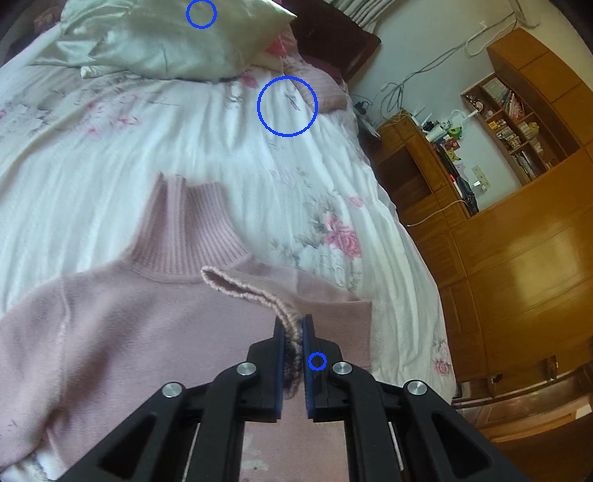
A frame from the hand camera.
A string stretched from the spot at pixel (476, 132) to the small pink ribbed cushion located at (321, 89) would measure 2082 mm.
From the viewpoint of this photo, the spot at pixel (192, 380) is 237 mm away.
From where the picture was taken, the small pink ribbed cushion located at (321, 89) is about 864 mm away.
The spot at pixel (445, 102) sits 1834 mm from the camera.
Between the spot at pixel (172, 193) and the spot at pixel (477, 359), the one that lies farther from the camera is the spot at pixel (477, 359).
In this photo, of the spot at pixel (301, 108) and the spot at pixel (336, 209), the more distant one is the spot at pixel (301, 108).
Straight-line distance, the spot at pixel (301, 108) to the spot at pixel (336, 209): 425 mm.
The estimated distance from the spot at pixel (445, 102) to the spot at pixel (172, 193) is 2659 mm.
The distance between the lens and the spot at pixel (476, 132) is 1827 mm.
